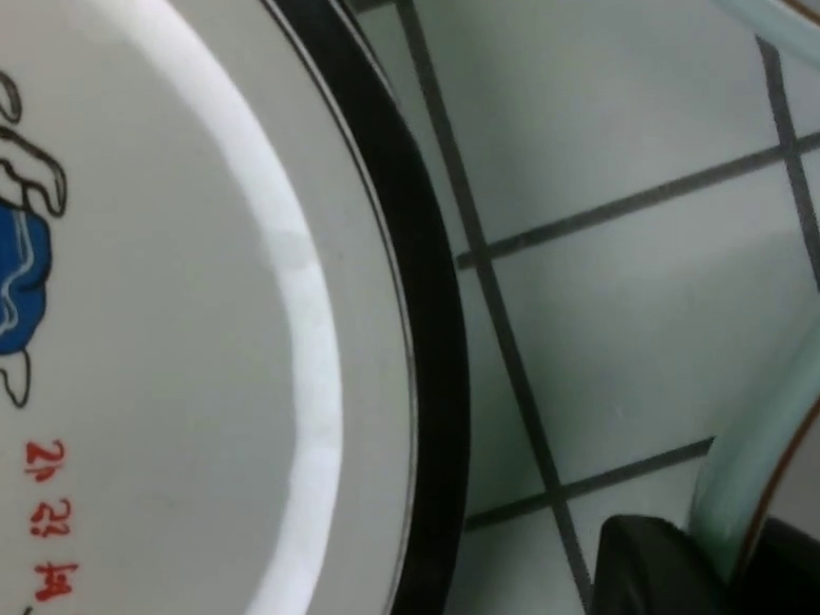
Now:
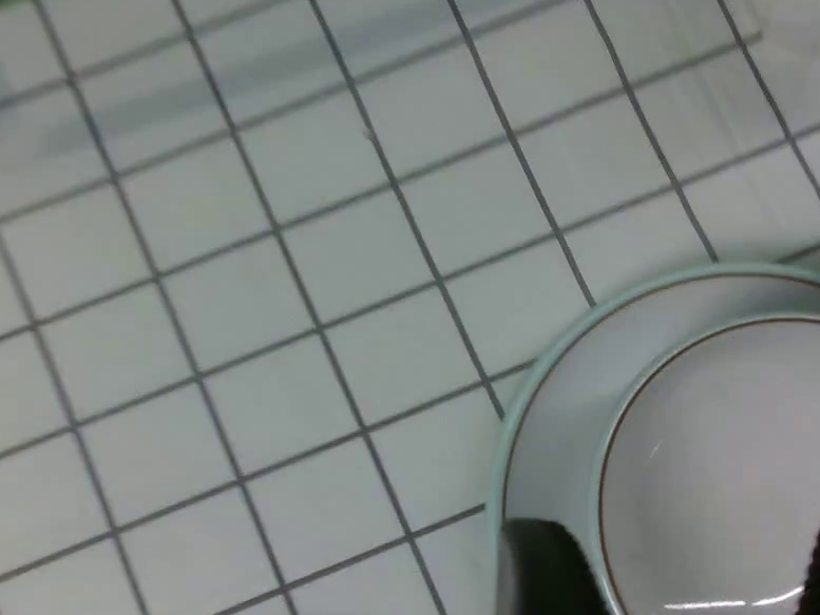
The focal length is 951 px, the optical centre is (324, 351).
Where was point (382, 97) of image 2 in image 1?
out of view
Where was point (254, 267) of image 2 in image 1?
out of view
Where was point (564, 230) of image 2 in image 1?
out of view
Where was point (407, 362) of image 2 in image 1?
out of view
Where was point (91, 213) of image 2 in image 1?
out of view
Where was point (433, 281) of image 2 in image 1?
out of view
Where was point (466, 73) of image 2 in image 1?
out of view
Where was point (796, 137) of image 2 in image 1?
out of view
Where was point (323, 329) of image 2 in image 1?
out of view
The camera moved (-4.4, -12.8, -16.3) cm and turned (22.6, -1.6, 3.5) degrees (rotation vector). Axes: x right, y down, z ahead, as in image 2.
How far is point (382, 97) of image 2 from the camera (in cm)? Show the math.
Same point in image 1: out of view, so can't triangulate
Depth ≈ 34.3 cm
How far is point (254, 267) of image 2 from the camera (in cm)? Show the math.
Same point in image 1: out of view, so can't triangulate
Depth ≈ 33.5 cm
